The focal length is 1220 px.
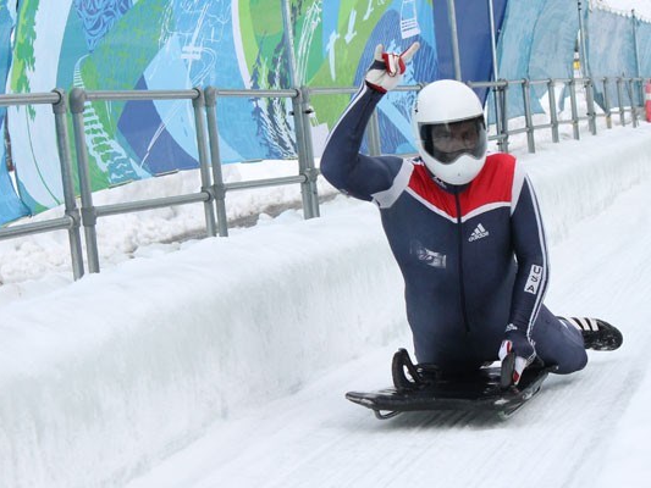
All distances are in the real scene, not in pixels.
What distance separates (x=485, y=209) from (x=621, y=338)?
115cm

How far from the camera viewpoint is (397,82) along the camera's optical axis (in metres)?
4.67

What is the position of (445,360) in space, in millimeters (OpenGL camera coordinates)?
(487, -475, -4948)

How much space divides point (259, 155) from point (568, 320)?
2.82 m

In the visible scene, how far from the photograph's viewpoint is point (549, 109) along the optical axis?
1544cm

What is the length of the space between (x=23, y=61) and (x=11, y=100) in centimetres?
68

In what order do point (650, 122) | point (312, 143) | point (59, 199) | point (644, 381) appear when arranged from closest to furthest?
1. point (644, 381)
2. point (59, 199)
3. point (312, 143)
4. point (650, 122)

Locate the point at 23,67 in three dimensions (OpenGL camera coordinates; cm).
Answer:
(-143, 83, -575)

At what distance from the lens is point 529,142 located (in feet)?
45.5

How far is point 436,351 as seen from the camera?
495 cm

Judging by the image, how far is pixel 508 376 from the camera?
447 centimetres

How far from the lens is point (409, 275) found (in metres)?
4.90

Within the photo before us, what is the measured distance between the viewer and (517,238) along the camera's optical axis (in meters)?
4.75

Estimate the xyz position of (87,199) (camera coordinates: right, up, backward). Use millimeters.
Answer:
(-1080, 202, -5514)

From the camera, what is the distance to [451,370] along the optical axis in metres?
4.96

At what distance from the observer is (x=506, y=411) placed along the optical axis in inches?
174

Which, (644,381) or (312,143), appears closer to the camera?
(644,381)

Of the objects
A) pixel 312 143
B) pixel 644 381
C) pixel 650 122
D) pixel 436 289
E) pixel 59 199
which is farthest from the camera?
pixel 650 122

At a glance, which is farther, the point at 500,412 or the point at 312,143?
the point at 312,143

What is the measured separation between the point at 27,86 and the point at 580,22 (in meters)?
12.7

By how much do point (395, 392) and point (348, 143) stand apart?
0.98 m

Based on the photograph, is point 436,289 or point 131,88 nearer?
point 436,289

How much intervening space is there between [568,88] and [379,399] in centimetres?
1272
